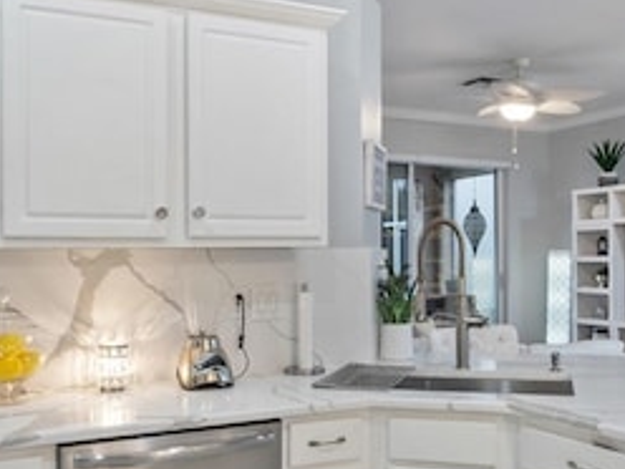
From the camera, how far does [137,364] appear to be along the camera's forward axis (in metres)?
2.51

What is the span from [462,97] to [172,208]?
480cm

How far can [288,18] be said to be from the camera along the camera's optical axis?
8.22ft

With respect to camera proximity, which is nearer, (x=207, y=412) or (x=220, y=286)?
(x=207, y=412)

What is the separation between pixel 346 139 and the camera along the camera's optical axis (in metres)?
2.99

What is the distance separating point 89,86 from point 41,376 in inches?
36.7

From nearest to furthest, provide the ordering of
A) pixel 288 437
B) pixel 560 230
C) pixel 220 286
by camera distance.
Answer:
pixel 288 437
pixel 220 286
pixel 560 230

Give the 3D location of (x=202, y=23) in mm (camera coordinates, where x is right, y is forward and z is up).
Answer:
(-347, 2368, 660)

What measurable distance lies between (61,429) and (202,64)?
3.90 ft

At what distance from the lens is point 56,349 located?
2382 mm

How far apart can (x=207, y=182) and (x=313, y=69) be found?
0.56 metres

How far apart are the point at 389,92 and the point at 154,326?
4353mm

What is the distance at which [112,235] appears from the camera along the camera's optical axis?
7.28ft

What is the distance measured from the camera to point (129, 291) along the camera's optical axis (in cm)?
252

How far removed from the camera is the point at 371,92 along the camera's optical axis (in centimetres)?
328

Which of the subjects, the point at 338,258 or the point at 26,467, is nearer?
the point at 26,467

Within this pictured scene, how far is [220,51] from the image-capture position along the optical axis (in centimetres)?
239

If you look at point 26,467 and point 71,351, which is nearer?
point 26,467

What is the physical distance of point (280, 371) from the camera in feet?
8.97

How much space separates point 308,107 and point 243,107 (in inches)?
9.5

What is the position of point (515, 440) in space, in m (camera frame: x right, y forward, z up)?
(0.60, 2.14, -0.61)

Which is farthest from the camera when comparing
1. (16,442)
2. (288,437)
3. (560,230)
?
(560,230)

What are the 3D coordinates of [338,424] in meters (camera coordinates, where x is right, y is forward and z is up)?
(0.08, 2.22, -0.58)
